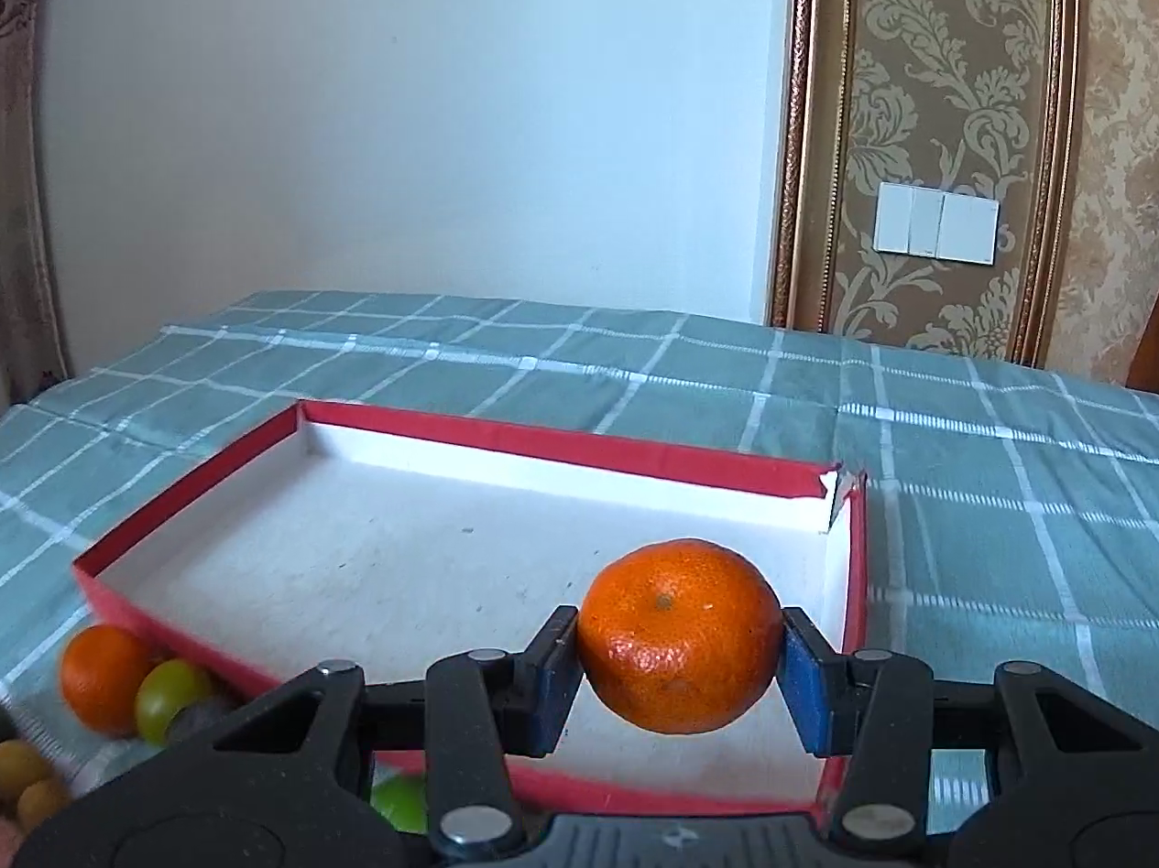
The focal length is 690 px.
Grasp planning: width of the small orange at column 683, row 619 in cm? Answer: 3.8cm
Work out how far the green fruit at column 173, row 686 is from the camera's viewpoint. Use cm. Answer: 17.2cm
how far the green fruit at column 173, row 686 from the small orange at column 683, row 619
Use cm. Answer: 18.2cm
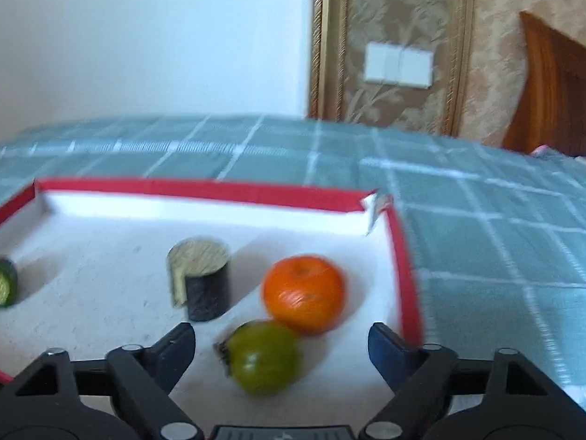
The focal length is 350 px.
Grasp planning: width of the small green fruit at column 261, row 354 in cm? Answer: 3.3cm
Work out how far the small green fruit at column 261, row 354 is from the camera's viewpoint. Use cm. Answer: 13.9cm
